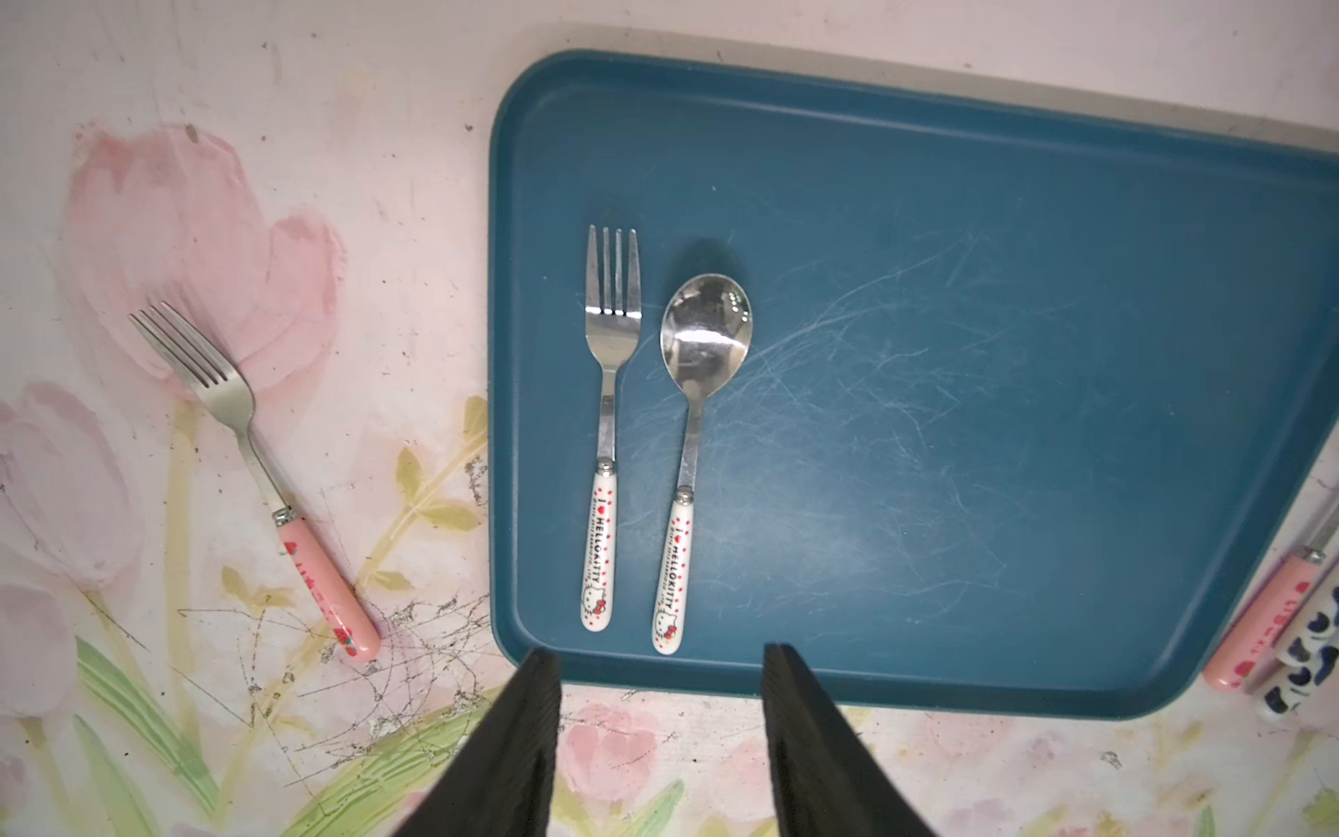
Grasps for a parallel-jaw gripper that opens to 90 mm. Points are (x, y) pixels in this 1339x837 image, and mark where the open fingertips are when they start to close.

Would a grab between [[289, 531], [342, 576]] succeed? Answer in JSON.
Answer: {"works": false, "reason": "too_narrow"}

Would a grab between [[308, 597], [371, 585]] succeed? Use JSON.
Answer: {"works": true}

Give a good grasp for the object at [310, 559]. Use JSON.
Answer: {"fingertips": [[289, 564], [345, 545]]}

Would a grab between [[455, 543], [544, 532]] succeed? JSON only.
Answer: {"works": true}

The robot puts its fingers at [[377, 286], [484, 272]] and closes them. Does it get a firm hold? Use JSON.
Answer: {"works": false, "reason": "misses"}

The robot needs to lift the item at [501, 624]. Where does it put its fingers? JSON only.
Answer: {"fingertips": [[446, 501], [551, 508]]}

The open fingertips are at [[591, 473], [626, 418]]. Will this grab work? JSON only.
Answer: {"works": false, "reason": "too_narrow"}

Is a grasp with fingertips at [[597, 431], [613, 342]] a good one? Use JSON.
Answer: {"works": false, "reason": "too_narrow"}

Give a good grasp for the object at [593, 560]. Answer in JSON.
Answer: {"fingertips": [[575, 444], [641, 448]]}

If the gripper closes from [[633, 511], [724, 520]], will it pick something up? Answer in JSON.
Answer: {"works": true}

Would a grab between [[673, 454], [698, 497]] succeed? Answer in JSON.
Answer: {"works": false, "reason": "slips"}

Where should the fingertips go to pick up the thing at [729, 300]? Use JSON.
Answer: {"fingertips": [[650, 476], [716, 479]]}

